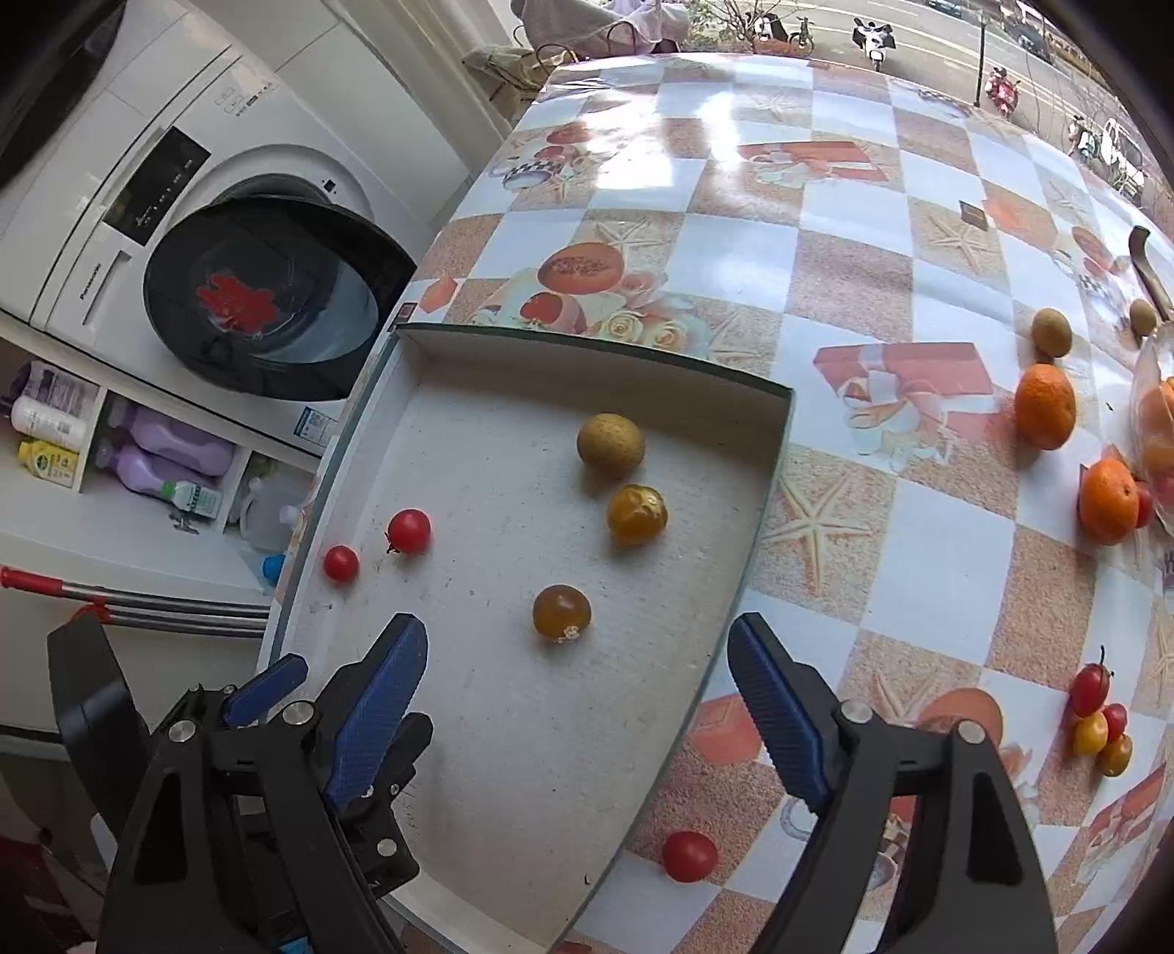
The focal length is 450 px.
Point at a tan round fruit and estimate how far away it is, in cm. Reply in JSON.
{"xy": [609, 442], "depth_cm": 17.4}
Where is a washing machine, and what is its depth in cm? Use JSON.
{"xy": [263, 299], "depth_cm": 46.3}
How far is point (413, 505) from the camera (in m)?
0.232
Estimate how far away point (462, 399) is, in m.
0.237
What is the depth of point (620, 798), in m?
0.159
